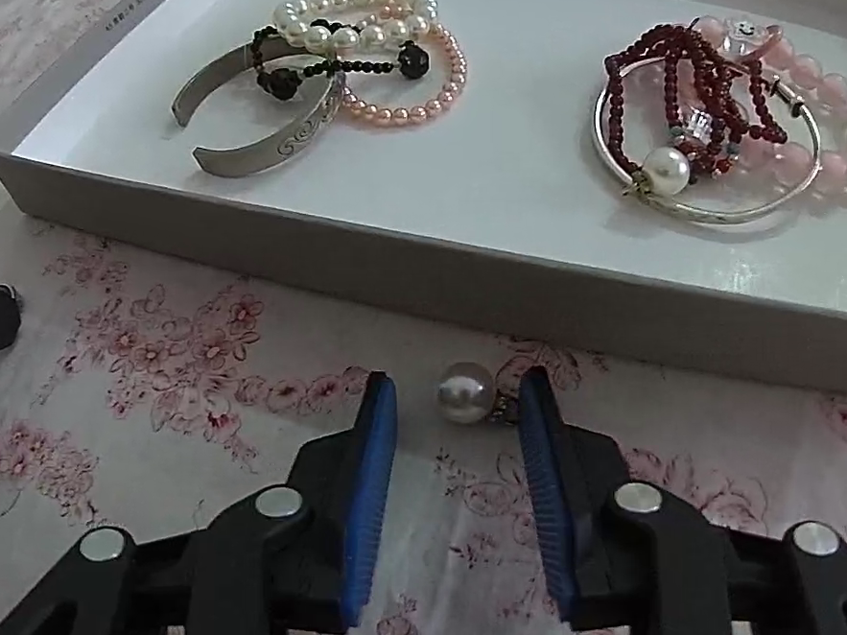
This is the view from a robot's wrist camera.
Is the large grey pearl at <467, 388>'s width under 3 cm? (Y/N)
Y
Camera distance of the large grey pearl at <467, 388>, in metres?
0.122 m
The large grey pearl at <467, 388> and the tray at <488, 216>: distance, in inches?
2.2 in
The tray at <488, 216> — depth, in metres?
0.163 m
